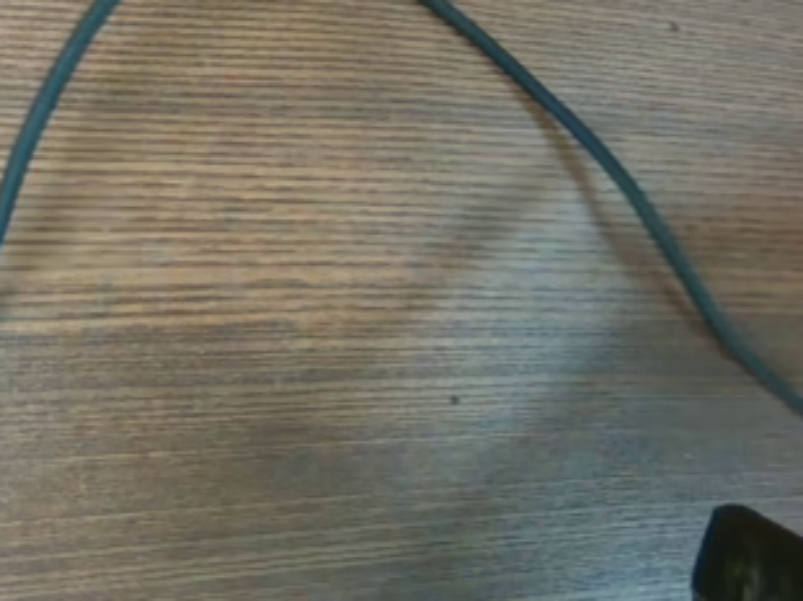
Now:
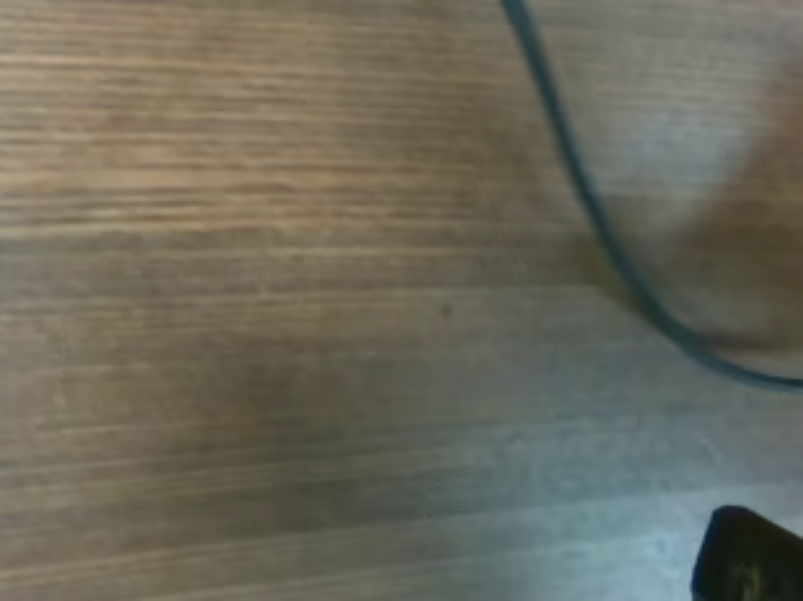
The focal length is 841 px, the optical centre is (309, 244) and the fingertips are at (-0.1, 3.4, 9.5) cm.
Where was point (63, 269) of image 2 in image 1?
[87, 362]
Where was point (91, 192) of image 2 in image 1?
[116, 288]
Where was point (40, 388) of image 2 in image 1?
[62, 476]
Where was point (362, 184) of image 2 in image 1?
[374, 279]
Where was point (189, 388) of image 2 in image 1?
[206, 475]
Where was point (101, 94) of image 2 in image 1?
[128, 195]
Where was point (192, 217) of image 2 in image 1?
[211, 312]
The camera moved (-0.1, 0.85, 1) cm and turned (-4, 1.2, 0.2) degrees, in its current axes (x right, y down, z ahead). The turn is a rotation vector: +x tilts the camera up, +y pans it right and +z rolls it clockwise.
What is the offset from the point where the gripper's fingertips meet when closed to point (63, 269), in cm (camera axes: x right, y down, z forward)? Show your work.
Same point in image 1: (87, 362)
Lens distortion: small
With the camera's turn undone = (87, 362) rotated by (4, -1.2, -0.2) degrees = (70, 304)
Parallax in y = 304 - 269 = 35 px
Pixels from centre = 304 - 244 = 60 px
Depth = (focal length × move down - pixels from centre × move ahead) / parallax = (841 × 0.85 - 60 × 1) / 35 = (714.85 - 60) / 35 = 654.85 / 35 = 18.7 cm
Right of the camera = (x - centre x) × depth / focal length = (63 - 309) × 18.7 / 841 = -5.5 cm
Down from the camera = (y - centre y) × depth / focal length = (269 - 244) × 18.7 / 841 = 0.6 cm
From the fingertips = (right, down, depth) - fingertips = (-5.5, 0.6, 18.7) - (-0.1, 3.4, 9.5) = (-5.4, -2.8, 9.2) cm
Would the fingertips close on that exact spot? no
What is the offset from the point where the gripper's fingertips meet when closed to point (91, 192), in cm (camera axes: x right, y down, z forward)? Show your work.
Same point in image 1: (116, 288)
Lens distortion: small
With the camera's turn undone = (116, 288) rotated by (4, -1.2, -0.2) degrees = (98, 230)
Parallax in y = 230 - 192 = 38 px
Pixels from centre = 230 - 244 = -14 px
Depth = (focal length × move down - pixels from centre × move ahead) / parallax = (841 × 0.85 - (-14) × 1) / 38 = (714.85 - (-14)) / 38 = 728.85 / 38 = 19.2 cm
Right of the camera = (x - centre x) × depth / focal length = (91 - 309) × 19.2 / 841 = -5.0 cm
Down from the camera = (y - centre y) × depth / focal length = (192 - 244) × 19.2 / 841 = -1.2 cm
From the fingertips = (right, down, depth) - fingertips = (-5.0, -1.2, 19.2) - (-0.1, 3.4, 9.5) = (-4.9, -4.6, 9.7) cm
Would the fingertips close on that exact spot? no
